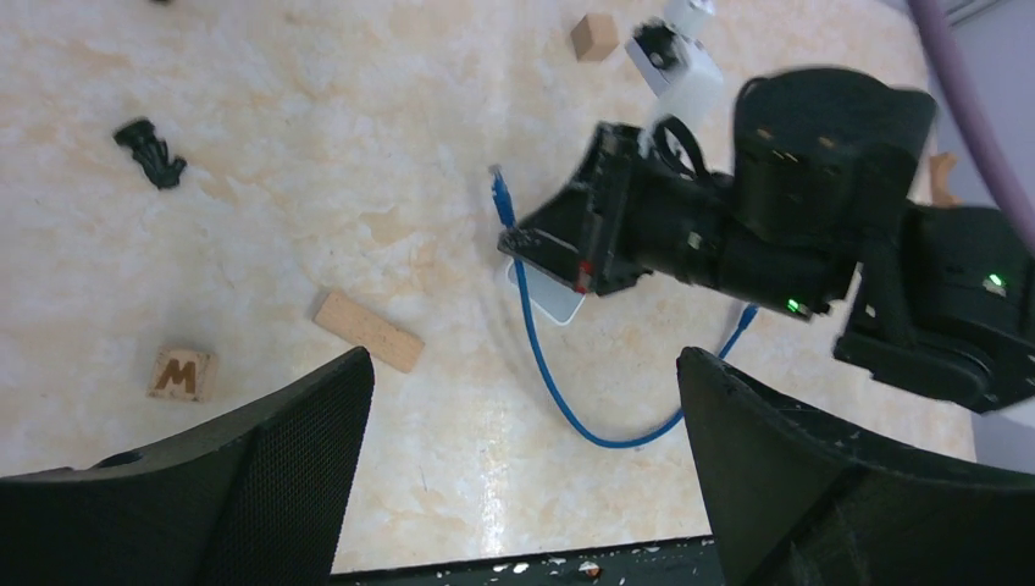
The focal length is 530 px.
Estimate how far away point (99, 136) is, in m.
0.33
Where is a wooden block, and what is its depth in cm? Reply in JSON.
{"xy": [343, 318], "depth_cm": 36.0}
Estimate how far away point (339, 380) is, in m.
0.12
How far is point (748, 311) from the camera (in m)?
0.53
